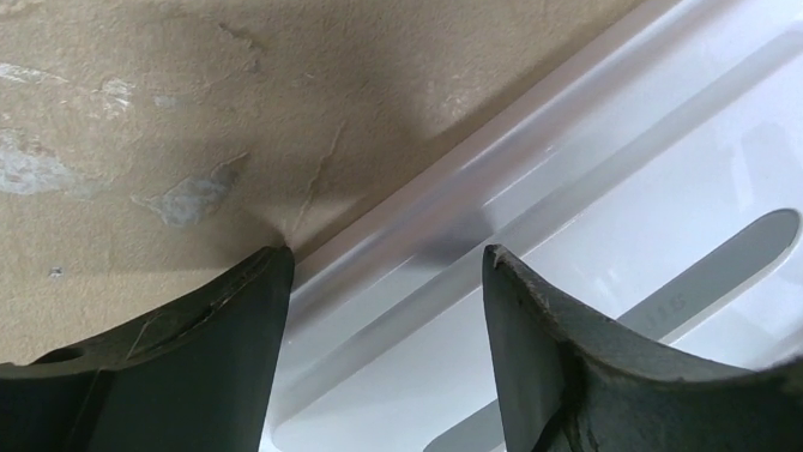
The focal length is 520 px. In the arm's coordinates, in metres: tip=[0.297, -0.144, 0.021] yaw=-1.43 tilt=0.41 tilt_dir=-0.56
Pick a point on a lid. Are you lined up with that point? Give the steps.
Lid: pixel (688, 176)
Going straight down, the gripper lands at: (382, 250)
Gap right in the picture ≈ 0.103 m
Gap up in the picture ≈ 0.011 m
Picture right, in the arm's axes = (cos(yaw), sin(yaw)) = (cos(-1.43), sin(-1.43)) = (0.140, -0.990)
Picture up, in the arm's axes = (-sin(yaw), cos(yaw)) = (0.990, 0.140)
Move = gap right × picture right + gap up × picture up = 0.103 × (0.140, -0.990) + 0.011 × (0.990, 0.140) = (0.025, -0.100) m
New position = tip + move = (0.297, -0.144) + (0.025, -0.100) = (0.322, -0.244) m
Length of the move = √(0.025² + (-0.100)²) = 0.103 m
Lined up (within 0.02 m)? 0.103 ≥ 0.02, so no
